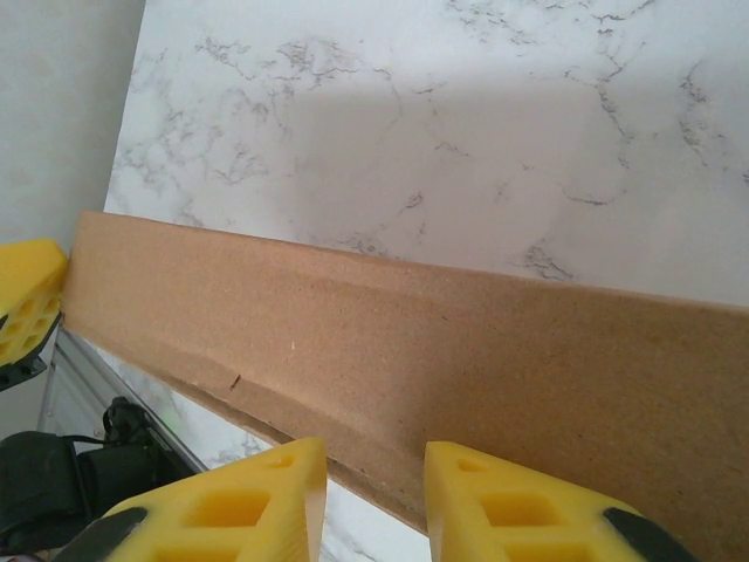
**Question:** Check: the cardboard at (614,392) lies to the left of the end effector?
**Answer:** No

